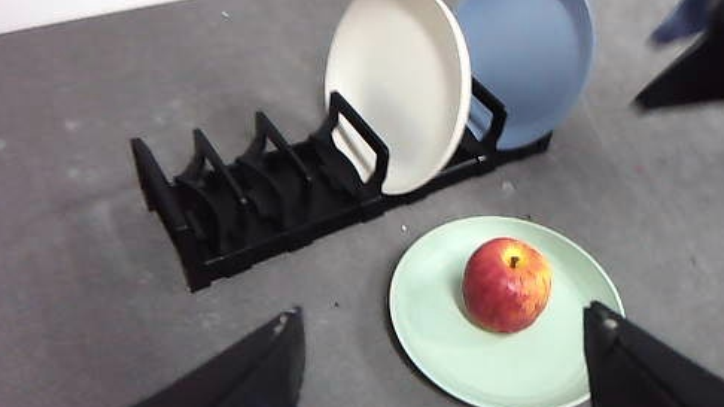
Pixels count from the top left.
In the approach direction, what's the distance between the fingertips and the apple? Answer in inches. Answer in a sentence.

To be level with the apple, the gripper must still advance 14.4 inches.

To get my fingers lined up with the apple, which way and how far do I move sideways? Answer in inches. Answer in a sentence.

With respect to the gripper tips, the lateral displacement of the apple is 1.9 inches right.

